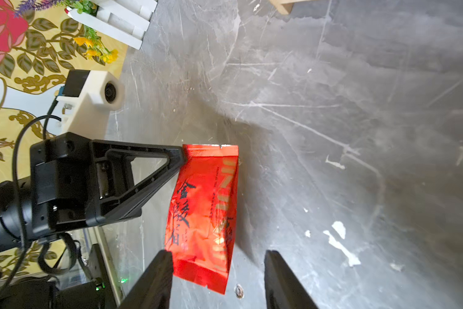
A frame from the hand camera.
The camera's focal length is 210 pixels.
tool tip to the end red tea bag @ (x=202, y=210), distance please
Measure in cm. Roughly is fine.
Answer:
7
